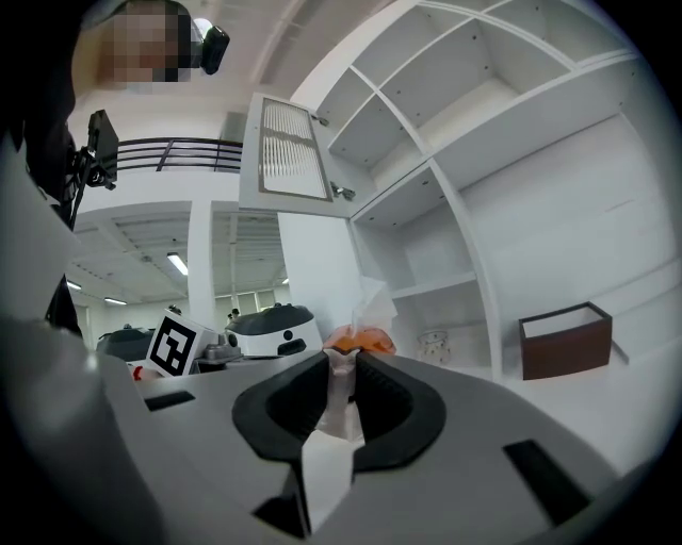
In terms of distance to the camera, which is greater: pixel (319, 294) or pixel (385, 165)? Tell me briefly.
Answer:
My answer is pixel (319, 294).
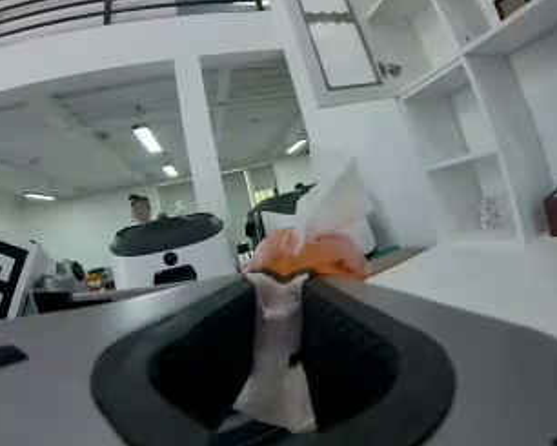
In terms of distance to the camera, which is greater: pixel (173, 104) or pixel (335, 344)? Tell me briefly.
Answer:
My answer is pixel (173, 104).
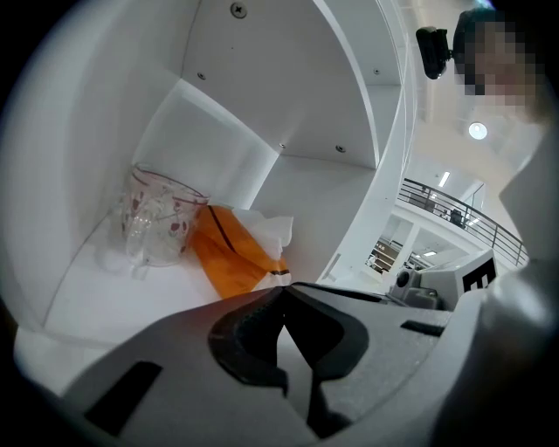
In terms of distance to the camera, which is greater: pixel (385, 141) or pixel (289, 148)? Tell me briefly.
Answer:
My answer is pixel (289, 148).
